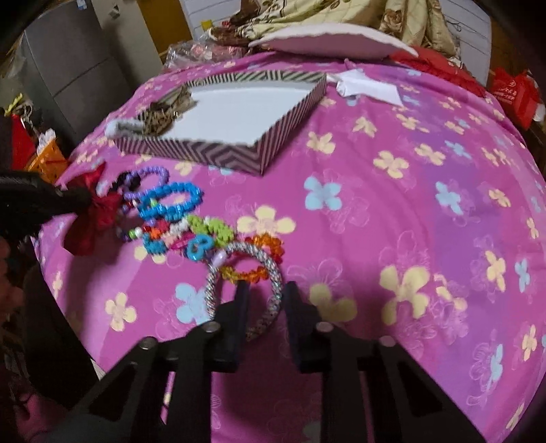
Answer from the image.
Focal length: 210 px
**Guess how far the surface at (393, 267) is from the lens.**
12.4cm

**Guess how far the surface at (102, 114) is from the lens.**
91.8cm

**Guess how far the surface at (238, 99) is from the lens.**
30.9cm

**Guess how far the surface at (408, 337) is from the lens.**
9.5cm

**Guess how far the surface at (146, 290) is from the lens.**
15.4cm

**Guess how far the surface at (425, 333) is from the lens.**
9.3cm

